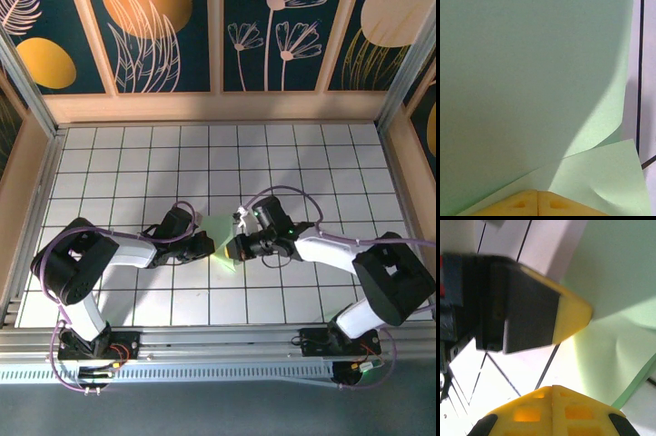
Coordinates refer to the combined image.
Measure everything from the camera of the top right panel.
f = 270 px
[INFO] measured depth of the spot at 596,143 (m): 0.121
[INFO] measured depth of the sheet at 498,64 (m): 0.079
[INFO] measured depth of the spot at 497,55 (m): 0.078
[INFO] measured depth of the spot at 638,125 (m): 0.153
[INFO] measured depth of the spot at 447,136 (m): 0.070
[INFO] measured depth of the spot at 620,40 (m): 0.128
